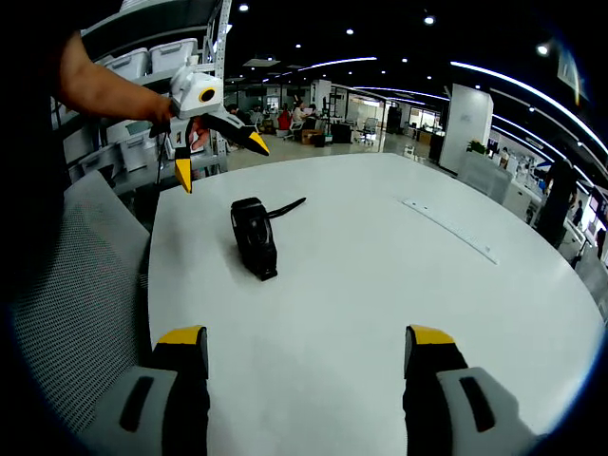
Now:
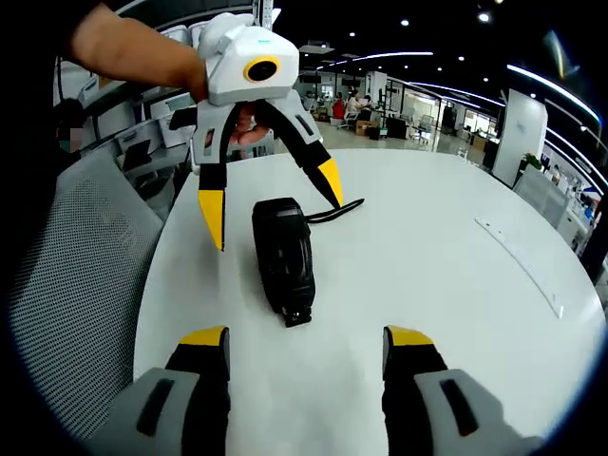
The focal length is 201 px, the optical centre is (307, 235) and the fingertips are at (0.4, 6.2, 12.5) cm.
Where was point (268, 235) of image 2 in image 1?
[244, 217]
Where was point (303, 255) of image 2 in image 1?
[267, 228]
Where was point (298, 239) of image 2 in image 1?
[263, 219]
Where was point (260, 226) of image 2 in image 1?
[238, 214]
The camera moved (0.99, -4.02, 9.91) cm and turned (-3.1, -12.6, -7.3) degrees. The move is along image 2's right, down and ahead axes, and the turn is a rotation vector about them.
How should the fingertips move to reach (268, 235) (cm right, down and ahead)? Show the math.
Match in image 1: (244, 217)
Lens distortion: small
Corrected for the turn = (244, 217) rotated by (3.1, 12.6, 7.3) degrees = (293, 202)
Parallax in y = 202 - 235 = -33 px
Pixels from centre = 202 - 235 = -33 px
Depth = (focal length * move down - pixels from centre * move ahead) / parallax = (201 * (-4.02) - (-33) * 9.91) / (-33) = (-808.02 - (-327.03)) / (-33) = -480.99 / (-33) = 14.6 cm
Right of the camera = (x - centre x) * depth / focal length = (268 - 307) * 14.6 / 201 = -2.8 cm
Down from the camera = (y - centre y) * depth / focal length = (235 - 235) * 14.6 / 201 = 0.0 cm
Offset = (right, down, depth) - fingertips = (-2.8, 0.0, 14.6) - (0.4, 6.2, 12.5) = (-3.2, -6.2, 2.1) cm
Is that point where the fingertips would close? no
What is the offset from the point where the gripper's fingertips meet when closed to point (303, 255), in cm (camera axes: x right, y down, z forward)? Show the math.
Match in image 1: (267, 228)
Lens distortion: small
Corrected for the turn = (267, 228) rotated by (3.1, 12.6, 7.3) degrees = (313, 215)
Parallax in y = 215 - 255 = -40 px
Pixels from centre = 215 - 235 = -20 px
Depth = (focal length * move down - pixels from centre * move ahead) / parallax = (201 * (-4.02) - (-20) * 9.91) / (-40) = (-808.02 - (-198.2)) / (-40) = -609.82 / (-40) = 15.2 cm
Right of the camera = (x - centre x) * depth / focal length = (303 - 307) * 15.2 / 201 = -0.3 cm
Down from the camera = (y - centre y) * depth / focal length = (255 - 235) * 15.2 / 201 = 1.5 cm
Offset = (right, down, depth) - fingertips = (-0.3, 1.5, 15.2) - (0.4, 6.2, 12.5) = (-0.7, -4.7, 2.7) cm
Is that point where the fingertips would close? no
